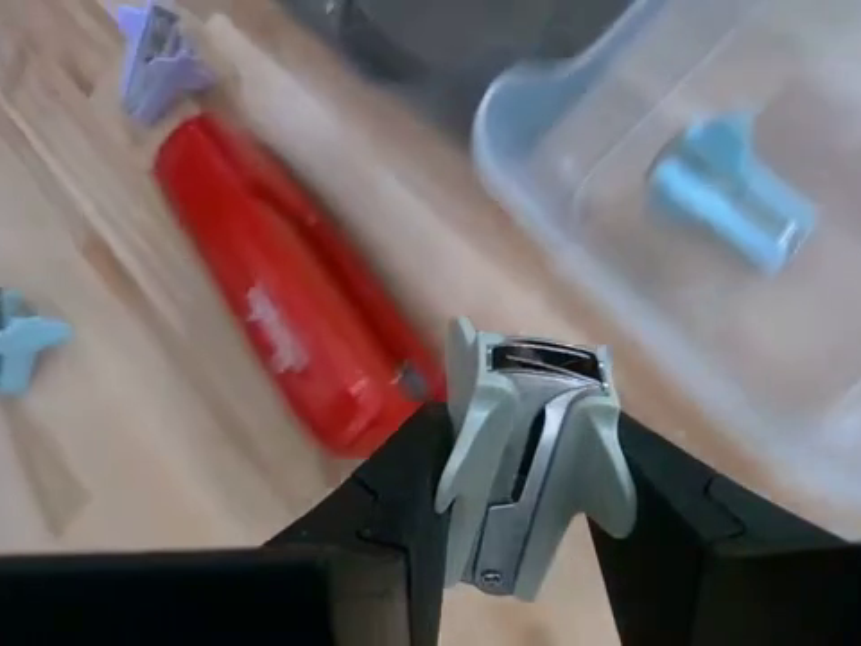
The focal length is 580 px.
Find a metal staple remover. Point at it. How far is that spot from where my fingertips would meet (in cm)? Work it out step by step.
Where the fingertips would meet: at (522, 421), depth ≈ 10.9 cm
Metal staple remover: at (537, 469), depth ≈ 9.3 cm
Ahead = object depth − fingertip depth = 9.3 − 10.9 = -1.6 cm
Right of the fingertips ≈ 0.1 cm
Down from the fingertips ≈ 0.5 cm
Straight-line distance = √(ahead² + right² + down²) = √((-1.6)² + 0.1² + 0.5²) = 1.7 cm
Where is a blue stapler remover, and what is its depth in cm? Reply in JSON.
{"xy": [716, 187], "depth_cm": 19.0}
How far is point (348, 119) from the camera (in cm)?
26.8
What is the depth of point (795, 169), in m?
0.202
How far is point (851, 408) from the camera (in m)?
0.188
